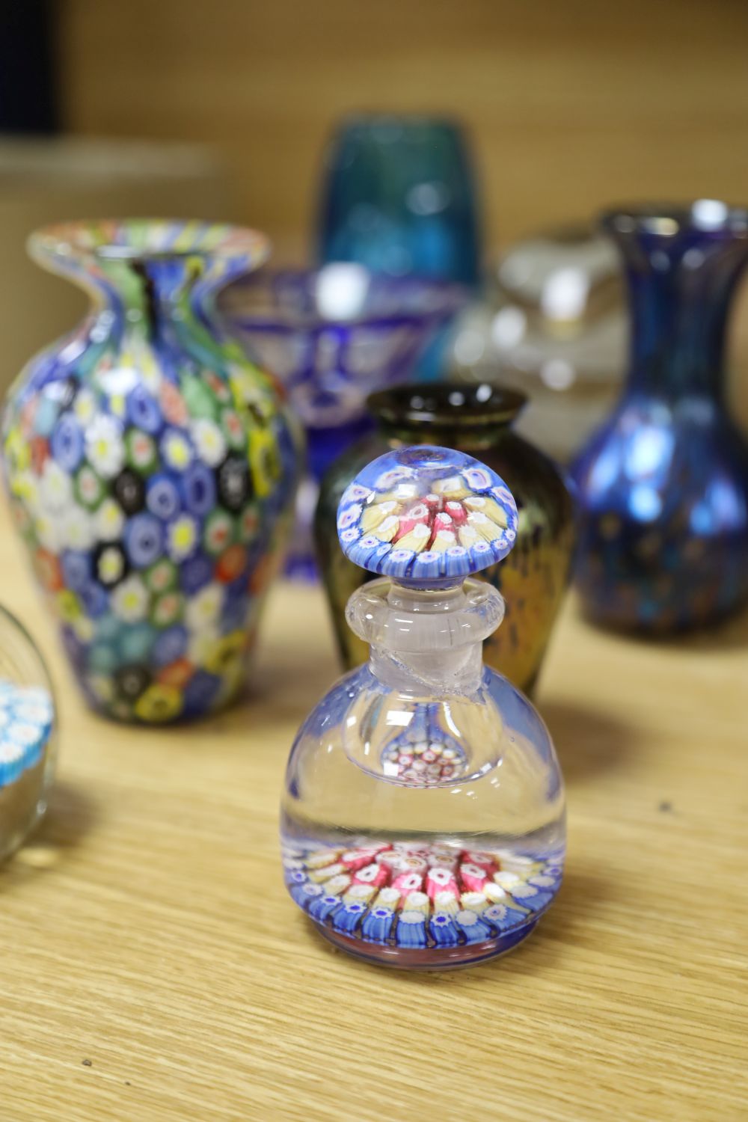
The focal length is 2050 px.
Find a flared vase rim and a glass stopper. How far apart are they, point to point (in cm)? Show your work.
Flared vase rim: pixel (148, 242), depth ≈ 64.5 cm
Glass stopper: pixel (425, 516), depth ≈ 49.6 cm
Gap across the image ≈ 12.2 cm
Depth gap = 64.5 - 49.6 = 14.9 cm
Straight-line distance = √(gap across the image² + depth gap²) = √(12.2² + 14.9²) = 19.3 cm
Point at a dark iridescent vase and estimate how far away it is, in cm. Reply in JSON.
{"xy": [525, 482], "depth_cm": 58.8}
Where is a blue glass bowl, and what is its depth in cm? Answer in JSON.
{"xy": [336, 350], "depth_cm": 74.9}
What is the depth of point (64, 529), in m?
0.601
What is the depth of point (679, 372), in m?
0.691
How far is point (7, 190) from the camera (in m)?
0.937
